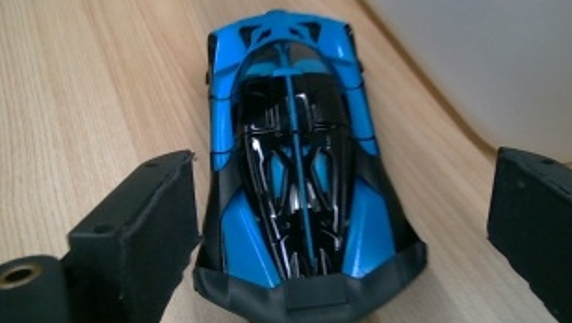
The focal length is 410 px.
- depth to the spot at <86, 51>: 214 millimeters
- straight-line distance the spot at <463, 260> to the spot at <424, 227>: 18 millimeters
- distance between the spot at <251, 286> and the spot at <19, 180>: 119 millimeters
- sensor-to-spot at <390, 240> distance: 127 millimeters
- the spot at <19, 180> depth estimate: 175 millimeters
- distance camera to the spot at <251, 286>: 118 millimeters
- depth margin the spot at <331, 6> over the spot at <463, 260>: 77 millimeters
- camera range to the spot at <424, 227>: 157 millimeters
